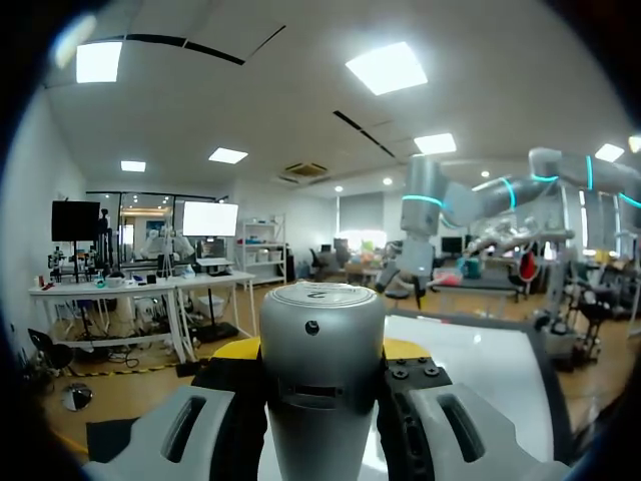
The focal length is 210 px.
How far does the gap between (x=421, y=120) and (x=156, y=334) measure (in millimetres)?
4137

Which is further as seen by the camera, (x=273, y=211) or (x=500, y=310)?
(x=273, y=211)

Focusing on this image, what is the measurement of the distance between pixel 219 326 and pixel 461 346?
247.7 centimetres

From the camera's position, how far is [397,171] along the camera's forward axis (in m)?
4.11

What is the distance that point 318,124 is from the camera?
8.255 ft

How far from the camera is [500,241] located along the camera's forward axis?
1.26 m

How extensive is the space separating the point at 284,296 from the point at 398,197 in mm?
5310

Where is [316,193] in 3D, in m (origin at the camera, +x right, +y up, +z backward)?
(-0.233, 1.510, -5.786)

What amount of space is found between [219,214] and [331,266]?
151.66 inches

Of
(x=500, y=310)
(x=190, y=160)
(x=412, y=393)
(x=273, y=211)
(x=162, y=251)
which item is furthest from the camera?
(x=273, y=211)

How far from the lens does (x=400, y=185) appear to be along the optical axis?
4818mm

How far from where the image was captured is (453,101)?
165.8 cm

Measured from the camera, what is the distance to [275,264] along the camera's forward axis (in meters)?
5.15

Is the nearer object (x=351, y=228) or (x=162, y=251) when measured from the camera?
(x=162, y=251)

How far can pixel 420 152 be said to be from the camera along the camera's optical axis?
3209 mm

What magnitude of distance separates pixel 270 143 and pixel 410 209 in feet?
10.49

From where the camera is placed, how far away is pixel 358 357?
0.223 feet

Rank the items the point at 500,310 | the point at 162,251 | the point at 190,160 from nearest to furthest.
the point at 500,310
the point at 162,251
the point at 190,160

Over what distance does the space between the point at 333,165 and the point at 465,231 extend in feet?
10.56

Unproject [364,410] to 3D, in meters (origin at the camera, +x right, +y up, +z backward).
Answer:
(0.016, -0.069, -0.070)

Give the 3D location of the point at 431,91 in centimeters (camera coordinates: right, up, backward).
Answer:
(112.4, 166.4, -158.8)

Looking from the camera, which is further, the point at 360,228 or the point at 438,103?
the point at 360,228

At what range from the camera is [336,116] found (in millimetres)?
2322
